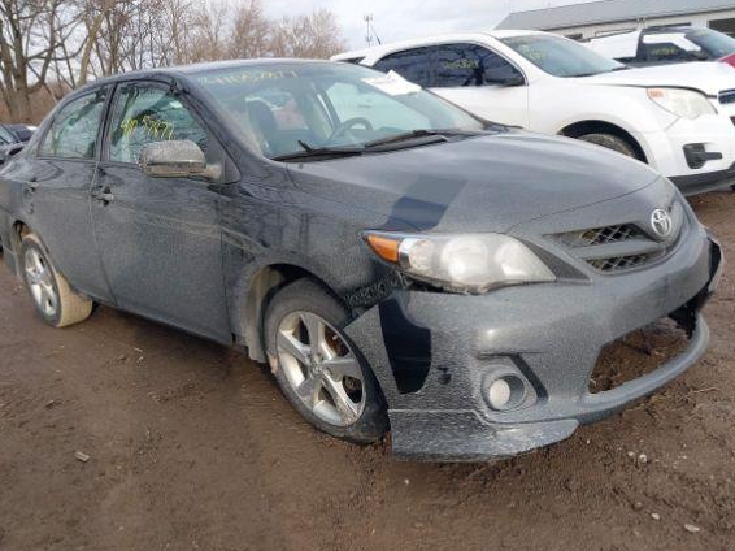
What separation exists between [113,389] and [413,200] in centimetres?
223

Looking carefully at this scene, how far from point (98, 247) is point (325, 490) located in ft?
7.06

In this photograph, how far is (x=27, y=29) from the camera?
31666mm

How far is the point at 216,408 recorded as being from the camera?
3.45m

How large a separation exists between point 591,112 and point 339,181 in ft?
13.5

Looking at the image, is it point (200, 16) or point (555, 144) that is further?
point (200, 16)

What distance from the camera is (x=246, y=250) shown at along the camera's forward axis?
3.00 metres

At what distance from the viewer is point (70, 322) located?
16.0 ft

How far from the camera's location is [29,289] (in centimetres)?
510

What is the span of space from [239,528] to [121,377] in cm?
177

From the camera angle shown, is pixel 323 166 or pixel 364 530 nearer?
pixel 364 530

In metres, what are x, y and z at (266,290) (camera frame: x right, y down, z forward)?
(-0.45, 0.07, 3.08)

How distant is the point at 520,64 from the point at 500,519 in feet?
17.2

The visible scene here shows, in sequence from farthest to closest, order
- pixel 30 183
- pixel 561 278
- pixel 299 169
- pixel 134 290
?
1. pixel 30 183
2. pixel 134 290
3. pixel 299 169
4. pixel 561 278

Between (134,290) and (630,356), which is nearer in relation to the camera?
(630,356)

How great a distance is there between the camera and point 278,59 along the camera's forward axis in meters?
4.10

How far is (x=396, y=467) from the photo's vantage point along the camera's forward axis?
9.22 feet

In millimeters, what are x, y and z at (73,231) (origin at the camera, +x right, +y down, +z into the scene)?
(-1798, -266, 4206)

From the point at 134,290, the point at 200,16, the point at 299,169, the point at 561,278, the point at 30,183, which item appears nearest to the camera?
the point at 561,278

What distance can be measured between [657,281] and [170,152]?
2102 mm

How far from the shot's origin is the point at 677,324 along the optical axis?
3023mm

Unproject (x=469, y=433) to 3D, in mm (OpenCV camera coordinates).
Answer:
(348, 539, 2366)

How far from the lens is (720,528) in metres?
2.31
